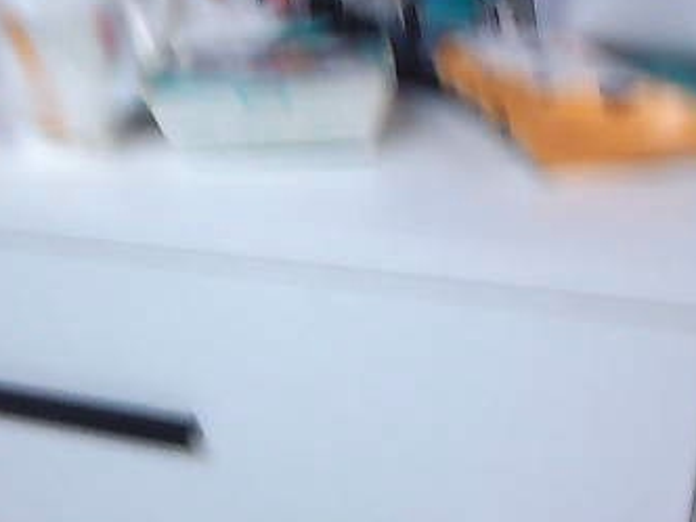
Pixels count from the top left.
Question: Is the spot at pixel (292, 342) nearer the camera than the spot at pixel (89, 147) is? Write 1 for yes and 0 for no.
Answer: 1

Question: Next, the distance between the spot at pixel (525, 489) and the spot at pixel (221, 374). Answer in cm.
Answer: 14.7 centimeters

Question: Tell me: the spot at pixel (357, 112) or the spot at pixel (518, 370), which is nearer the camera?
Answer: the spot at pixel (518, 370)

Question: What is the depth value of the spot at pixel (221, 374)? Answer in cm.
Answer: 45.6 centimeters

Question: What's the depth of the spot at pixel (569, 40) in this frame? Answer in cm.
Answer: 56.9 centimeters

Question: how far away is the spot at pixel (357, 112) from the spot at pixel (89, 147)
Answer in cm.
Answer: 15.2 centimeters

